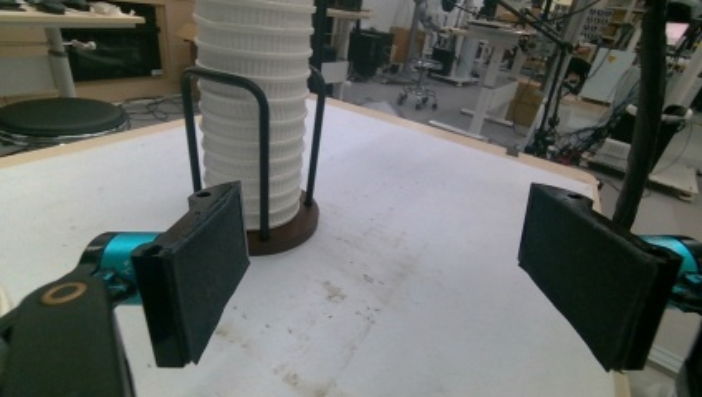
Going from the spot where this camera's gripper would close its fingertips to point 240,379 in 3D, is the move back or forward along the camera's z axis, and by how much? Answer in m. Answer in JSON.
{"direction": "forward", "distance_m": 0.071}

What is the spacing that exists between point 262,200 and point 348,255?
0.268 feet

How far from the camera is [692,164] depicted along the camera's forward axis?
2.66m

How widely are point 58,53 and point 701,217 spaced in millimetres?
3369

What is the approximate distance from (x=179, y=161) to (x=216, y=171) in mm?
157

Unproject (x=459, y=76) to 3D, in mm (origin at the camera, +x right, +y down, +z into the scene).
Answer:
(1330, -1493, 4406)

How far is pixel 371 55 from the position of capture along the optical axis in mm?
3870

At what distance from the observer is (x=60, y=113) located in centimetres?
101.1

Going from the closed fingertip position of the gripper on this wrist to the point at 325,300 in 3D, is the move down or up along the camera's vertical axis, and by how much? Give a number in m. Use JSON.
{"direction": "down", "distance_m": 0.061}

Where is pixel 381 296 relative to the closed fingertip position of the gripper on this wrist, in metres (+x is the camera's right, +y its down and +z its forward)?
(0.012, 0.062, 0.138)

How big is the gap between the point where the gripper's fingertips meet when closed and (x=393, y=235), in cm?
21.1

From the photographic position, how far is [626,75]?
107.00 inches

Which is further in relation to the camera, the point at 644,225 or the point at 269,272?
the point at 644,225

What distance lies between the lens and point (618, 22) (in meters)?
4.54

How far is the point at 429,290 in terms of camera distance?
26.4cm

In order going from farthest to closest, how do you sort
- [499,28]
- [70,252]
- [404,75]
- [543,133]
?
1. [404,75]
2. [543,133]
3. [499,28]
4. [70,252]

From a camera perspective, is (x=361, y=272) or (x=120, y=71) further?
(x=120, y=71)

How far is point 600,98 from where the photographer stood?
4717 mm

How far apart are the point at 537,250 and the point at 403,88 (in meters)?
3.95

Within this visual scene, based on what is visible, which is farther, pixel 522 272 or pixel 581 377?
pixel 522 272

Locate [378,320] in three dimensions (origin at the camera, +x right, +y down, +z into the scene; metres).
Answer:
(0.018, 0.079, 0.233)

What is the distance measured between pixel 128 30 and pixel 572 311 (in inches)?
113.24

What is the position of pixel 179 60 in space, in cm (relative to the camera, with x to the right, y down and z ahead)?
(-124.6, -100.3, 259.6)

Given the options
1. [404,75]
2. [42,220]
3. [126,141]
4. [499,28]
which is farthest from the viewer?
[404,75]

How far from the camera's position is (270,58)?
0.723ft

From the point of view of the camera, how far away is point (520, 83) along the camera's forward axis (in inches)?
122.18

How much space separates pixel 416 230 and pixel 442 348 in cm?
13.0
